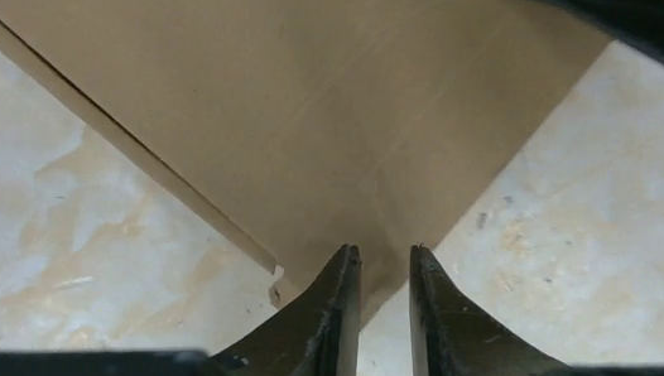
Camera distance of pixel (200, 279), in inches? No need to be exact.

about 8in

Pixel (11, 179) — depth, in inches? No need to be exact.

about 7in

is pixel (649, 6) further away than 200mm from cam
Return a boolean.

false

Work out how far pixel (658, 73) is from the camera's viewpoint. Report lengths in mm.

about 205mm

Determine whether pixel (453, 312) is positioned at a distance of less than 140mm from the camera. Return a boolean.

true

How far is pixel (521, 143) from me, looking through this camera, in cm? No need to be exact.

about 18cm

